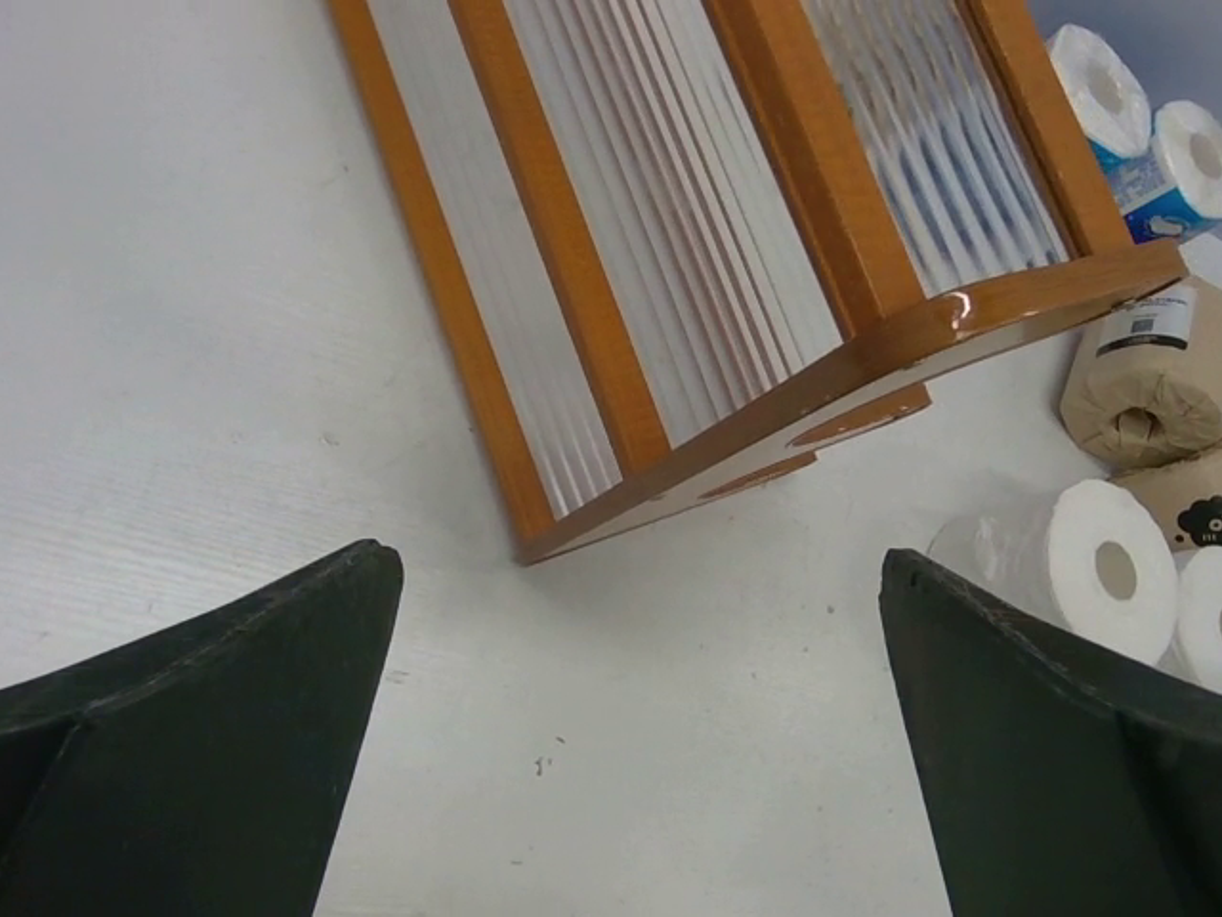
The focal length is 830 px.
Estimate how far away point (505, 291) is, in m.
0.44
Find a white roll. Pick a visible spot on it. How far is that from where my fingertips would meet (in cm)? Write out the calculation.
Where the fingertips would meet: at (635, 563), depth ≈ 14.9 cm
White roll: at (1064, 553), depth ≈ 46.7 cm
Forward = object depth - fingertip depth = 46.7 - 14.9 = 31.8 cm
Right of the fingertips ≈ 23.3 cm
Down from the fingertips ≈ 3.1 cm
Total distance = sqrt(forward^2 + right^2 + down^2) = sqrt(31.8^2 + 23.3^2 + 3.1^2) = 39.5 cm
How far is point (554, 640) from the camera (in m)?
0.43
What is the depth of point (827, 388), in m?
0.19
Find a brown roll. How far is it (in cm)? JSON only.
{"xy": [1159, 352], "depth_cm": 57.5}
